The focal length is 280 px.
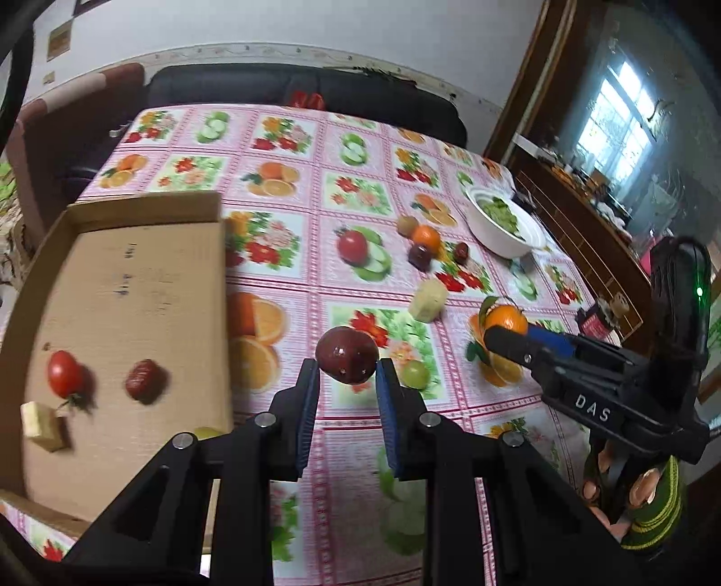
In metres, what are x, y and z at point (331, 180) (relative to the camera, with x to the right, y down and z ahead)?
(-0.021, -0.167, 0.381)

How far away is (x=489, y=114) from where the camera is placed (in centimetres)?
140.0

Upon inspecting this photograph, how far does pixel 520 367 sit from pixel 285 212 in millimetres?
318

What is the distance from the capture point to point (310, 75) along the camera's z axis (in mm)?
1080

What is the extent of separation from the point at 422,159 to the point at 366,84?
107.9cm

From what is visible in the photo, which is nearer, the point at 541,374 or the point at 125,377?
the point at 541,374

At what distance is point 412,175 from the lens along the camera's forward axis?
1.489 ft

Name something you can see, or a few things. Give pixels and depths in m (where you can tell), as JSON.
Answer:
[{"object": "cardboard tray", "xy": [134, 288], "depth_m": 0.191}, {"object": "cherry tomato", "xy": [64, 373]}, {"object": "red date", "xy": [143, 382], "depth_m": 0.137}, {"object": "pale cube", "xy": [43, 426]}, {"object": "green grape", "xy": [415, 373], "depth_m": 0.201}, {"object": "tabletop", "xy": [315, 211], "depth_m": 0.327}]

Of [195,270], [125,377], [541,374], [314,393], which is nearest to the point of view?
[314,393]

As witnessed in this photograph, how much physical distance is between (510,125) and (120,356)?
1.908 meters

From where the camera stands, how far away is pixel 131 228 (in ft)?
0.762

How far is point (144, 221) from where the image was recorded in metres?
0.237

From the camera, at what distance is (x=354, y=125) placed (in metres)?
0.455

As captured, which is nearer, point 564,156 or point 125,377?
point 125,377

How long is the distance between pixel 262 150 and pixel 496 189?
50.5cm

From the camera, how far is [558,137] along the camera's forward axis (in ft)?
3.337

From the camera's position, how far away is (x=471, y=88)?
4.181 feet

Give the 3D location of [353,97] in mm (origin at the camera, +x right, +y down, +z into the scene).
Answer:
(38, -998, 1146)
